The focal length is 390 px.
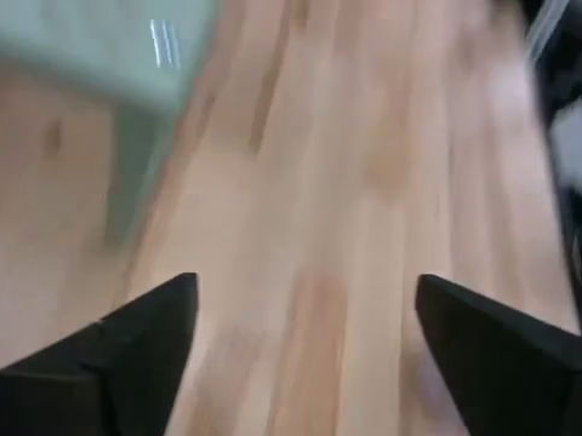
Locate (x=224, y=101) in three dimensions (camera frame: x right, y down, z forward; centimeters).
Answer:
(-6.1, -10.8, 36.1)

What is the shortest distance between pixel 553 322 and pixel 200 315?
359 millimetres

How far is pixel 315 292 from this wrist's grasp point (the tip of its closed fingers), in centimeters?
20.1

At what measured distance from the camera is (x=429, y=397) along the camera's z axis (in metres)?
0.305

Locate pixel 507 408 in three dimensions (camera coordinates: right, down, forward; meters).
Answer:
(0.040, 0.035, 0.074)

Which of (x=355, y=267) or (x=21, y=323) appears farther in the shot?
(x=355, y=267)

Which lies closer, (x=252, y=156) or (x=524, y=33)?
(x=252, y=156)

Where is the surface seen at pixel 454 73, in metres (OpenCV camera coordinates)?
(0.227, -0.202, 0.557)

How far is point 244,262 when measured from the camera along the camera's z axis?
0.961 ft

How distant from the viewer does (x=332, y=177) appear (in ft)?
1.225

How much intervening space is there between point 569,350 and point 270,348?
0.224 metres

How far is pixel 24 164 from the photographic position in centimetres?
25.7

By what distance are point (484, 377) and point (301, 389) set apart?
0.206m

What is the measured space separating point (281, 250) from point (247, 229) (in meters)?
0.031

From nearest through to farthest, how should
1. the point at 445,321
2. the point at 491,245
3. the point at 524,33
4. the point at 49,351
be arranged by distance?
the point at 49,351
the point at 445,321
the point at 491,245
the point at 524,33

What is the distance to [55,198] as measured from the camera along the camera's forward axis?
25.5 cm

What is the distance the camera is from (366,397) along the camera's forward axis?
283mm

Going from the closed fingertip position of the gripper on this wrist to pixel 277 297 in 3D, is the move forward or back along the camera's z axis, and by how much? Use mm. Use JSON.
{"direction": "forward", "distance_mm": 181}

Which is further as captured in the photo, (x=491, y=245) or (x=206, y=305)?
(x=491, y=245)

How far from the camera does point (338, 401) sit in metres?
0.273

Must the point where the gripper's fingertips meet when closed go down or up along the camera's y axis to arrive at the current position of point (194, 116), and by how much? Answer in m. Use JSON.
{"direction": "up", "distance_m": 0.108}

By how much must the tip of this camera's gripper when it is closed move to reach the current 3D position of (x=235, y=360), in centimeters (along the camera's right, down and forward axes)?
(-4.2, 7.4, 14.7)

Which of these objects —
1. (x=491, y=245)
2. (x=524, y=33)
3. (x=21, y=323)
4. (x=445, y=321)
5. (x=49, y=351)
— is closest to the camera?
(x=49, y=351)

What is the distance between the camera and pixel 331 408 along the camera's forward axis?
0.880ft

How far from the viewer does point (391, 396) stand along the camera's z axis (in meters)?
0.292

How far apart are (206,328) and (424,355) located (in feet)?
0.592

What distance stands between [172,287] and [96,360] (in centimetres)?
3.5
